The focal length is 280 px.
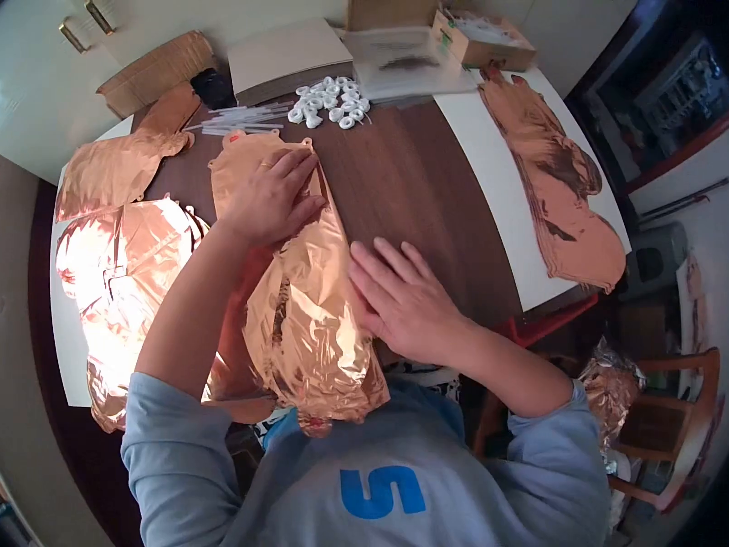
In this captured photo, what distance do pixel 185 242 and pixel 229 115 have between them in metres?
0.217

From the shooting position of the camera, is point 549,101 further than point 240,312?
Yes

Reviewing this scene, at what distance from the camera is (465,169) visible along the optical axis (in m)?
0.364

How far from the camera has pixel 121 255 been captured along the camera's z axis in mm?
313

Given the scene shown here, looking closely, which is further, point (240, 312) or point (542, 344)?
point (542, 344)

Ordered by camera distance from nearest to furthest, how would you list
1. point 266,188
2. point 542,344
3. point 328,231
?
1. point 266,188
2. point 328,231
3. point 542,344

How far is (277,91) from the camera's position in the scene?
1.190 feet

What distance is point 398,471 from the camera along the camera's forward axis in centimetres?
22.8

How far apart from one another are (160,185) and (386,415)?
497 millimetres

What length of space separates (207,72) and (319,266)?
441 millimetres

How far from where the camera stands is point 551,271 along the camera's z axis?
1.134 ft

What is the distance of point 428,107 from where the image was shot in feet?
1.238

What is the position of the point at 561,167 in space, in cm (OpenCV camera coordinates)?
(34.6, -17.8, 37.0)

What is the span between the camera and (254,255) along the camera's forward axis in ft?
1.099

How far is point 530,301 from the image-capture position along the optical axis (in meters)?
0.342

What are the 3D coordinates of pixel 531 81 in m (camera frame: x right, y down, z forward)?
(0.359, -0.389, 0.401)

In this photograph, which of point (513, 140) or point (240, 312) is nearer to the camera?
point (240, 312)

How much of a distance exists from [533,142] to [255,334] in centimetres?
51.4

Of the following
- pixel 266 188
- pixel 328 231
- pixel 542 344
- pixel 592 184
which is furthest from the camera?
pixel 542 344

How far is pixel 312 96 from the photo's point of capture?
14.25 inches

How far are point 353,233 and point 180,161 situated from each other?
0.308 m

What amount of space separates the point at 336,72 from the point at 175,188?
12.52 inches

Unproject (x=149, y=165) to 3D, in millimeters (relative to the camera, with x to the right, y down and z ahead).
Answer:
(-358, -181, 339)
